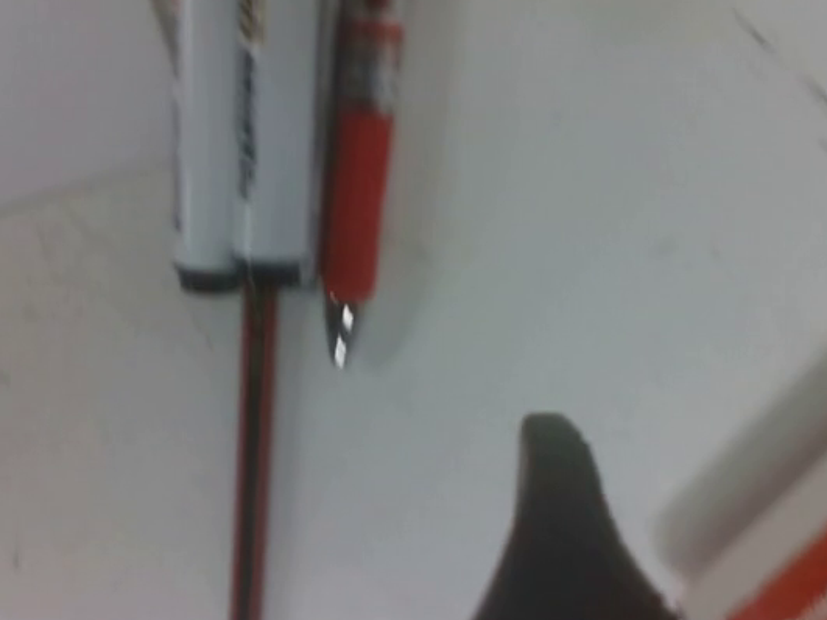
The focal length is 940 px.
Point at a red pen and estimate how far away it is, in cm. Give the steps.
Position in the image: (352, 181)
Endpoints: (335, 140), (391, 145)
Size in the image = sqrt((391 - 335)**2 + (145 - 140)**2) = 56 px
Actual size ~ 1.2 cm
Distance = focal length * actual size / size in the image = 940 * 1.2 / 56 = 20.1 cm
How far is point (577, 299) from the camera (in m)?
0.215
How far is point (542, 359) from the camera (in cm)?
21.9
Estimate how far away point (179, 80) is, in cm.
18.6
